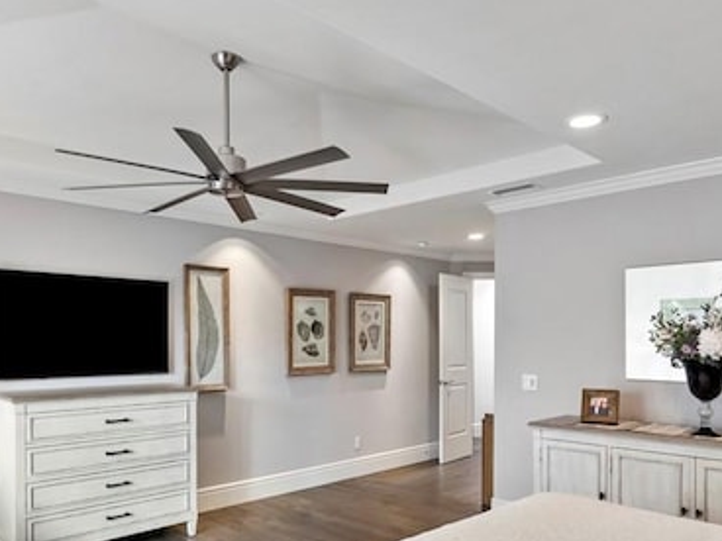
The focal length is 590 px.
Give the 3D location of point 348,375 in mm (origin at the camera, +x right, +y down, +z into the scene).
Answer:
(-140, 1084, 6008)

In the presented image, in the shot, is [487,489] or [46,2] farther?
[487,489]

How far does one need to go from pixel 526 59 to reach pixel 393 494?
4.11m

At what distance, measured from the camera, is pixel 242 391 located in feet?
16.8

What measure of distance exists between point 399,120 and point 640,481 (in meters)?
2.56

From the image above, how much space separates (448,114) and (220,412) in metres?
3.04

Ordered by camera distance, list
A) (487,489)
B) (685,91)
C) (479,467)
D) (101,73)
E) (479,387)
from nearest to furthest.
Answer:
1. (685,91)
2. (101,73)
3. (487,489)
4. (479,467)
5. (479,387)

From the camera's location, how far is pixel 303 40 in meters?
2.79

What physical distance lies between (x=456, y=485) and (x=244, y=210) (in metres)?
3.80

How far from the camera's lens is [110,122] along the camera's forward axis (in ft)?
11.8

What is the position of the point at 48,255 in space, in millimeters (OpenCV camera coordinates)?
(-2191, -97, 4077)

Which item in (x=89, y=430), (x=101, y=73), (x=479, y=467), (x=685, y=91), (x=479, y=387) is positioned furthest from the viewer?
(x=479, y=387)

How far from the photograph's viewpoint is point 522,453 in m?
4.36

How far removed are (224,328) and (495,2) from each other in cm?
370

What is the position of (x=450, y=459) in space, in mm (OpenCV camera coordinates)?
(999, 2150, 6609)

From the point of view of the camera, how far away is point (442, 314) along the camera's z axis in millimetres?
6539

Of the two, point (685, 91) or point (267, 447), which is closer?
point (685, 91)

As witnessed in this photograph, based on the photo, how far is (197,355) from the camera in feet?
15.8

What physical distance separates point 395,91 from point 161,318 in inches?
99.8

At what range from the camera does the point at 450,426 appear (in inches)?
262

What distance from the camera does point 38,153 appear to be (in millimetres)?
3652

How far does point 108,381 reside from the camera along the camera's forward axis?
4.30 meters

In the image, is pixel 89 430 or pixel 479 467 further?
pixel 479 467
